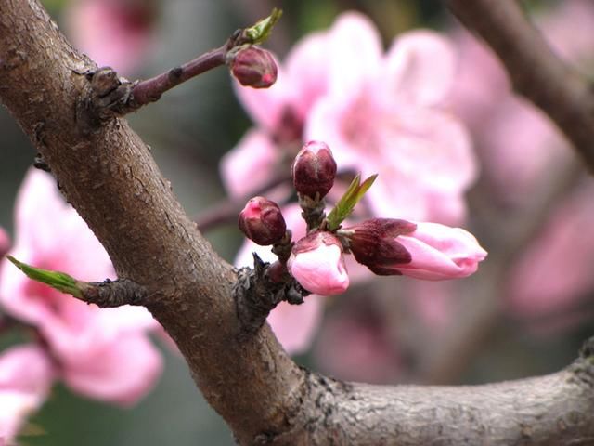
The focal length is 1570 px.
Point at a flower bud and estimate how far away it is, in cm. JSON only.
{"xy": [414, 248], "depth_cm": 19.5}
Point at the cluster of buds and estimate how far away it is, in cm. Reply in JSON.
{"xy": [358, 238], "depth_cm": 19.6}
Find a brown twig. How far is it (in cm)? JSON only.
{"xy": [176, 76], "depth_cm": 18.3}
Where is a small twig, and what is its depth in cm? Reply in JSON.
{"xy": [149, 90], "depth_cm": 18.5}
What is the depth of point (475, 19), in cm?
25.7
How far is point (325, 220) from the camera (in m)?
0.197
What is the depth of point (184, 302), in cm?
20.0
